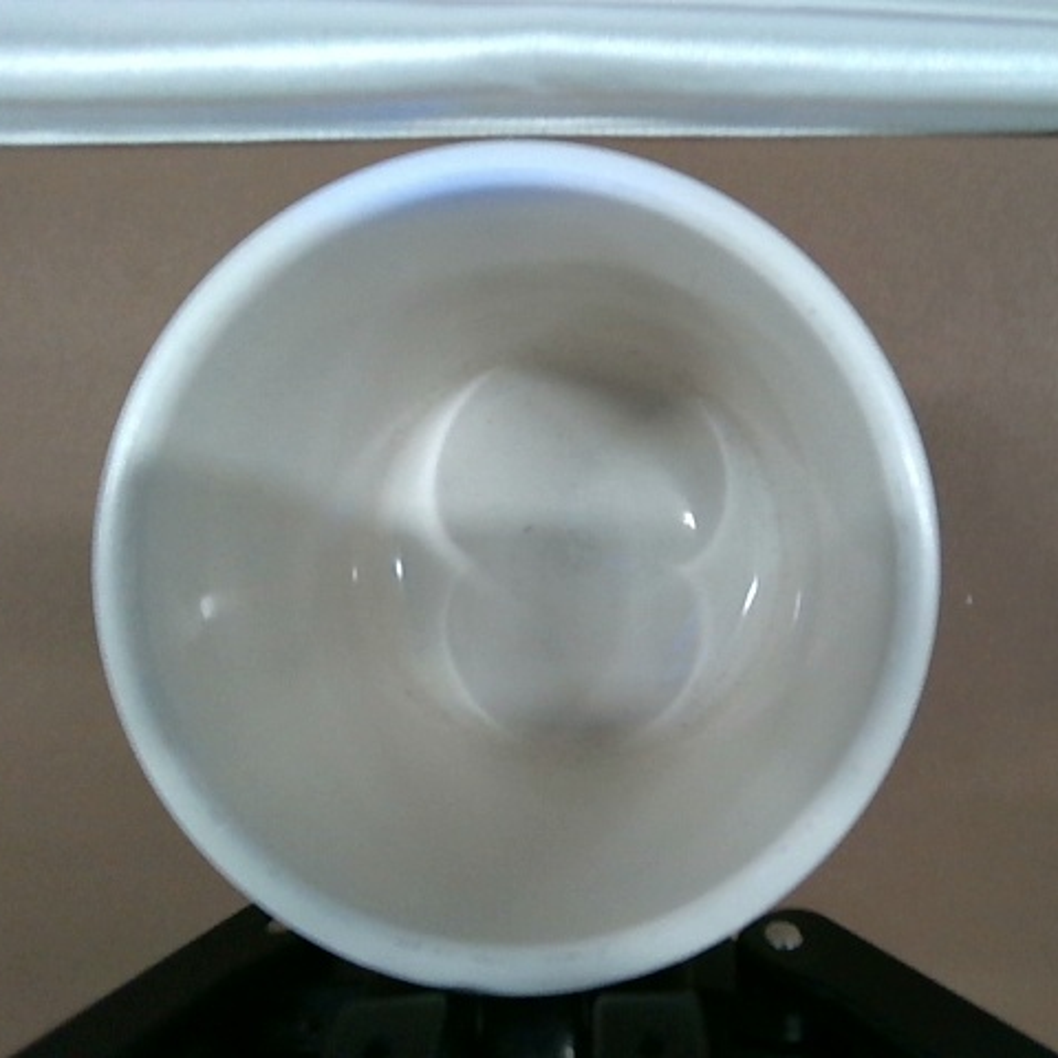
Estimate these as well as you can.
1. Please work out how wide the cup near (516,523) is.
0.091 m, roughly.
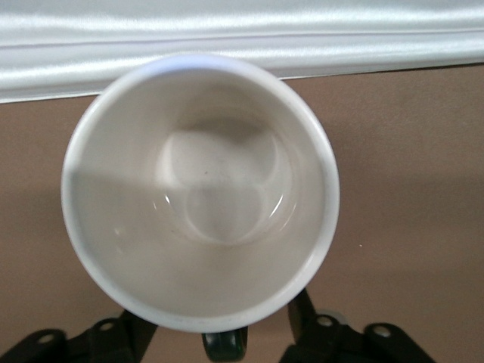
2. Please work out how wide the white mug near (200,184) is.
0.088 m, roughly.
